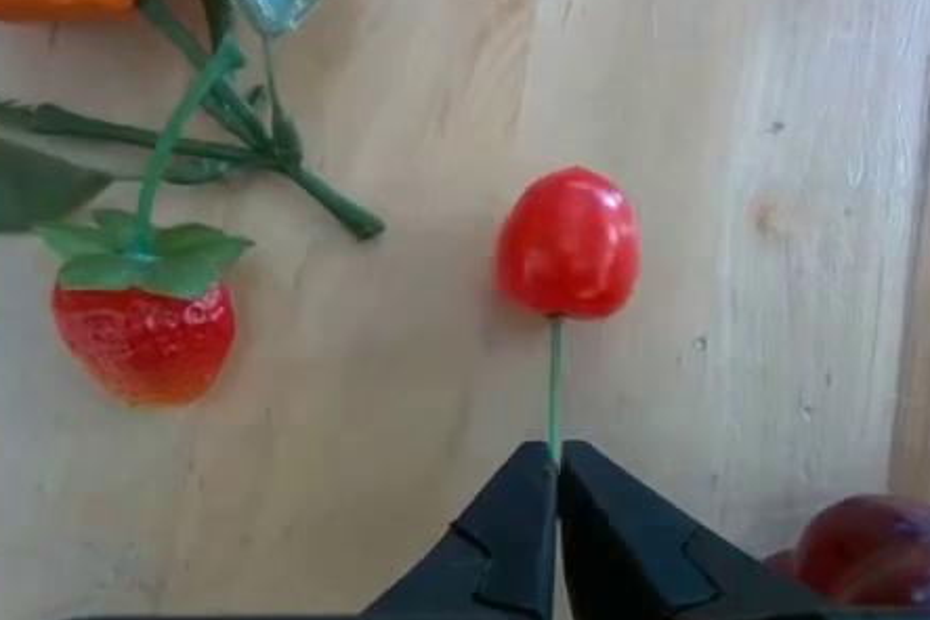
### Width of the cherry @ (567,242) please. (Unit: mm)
24mm.

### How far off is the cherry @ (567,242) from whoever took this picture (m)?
0.11m.

